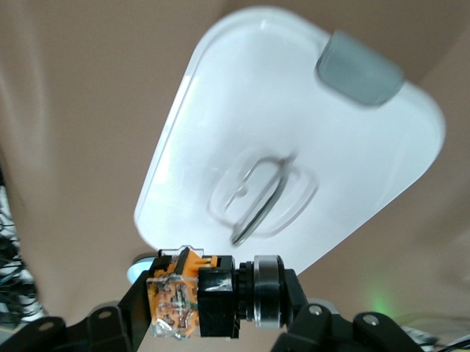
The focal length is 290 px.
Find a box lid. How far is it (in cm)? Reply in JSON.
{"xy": [294, 124], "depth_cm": 24.6}
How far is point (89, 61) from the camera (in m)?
0.389
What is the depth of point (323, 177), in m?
0.280
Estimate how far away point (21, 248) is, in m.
0.736
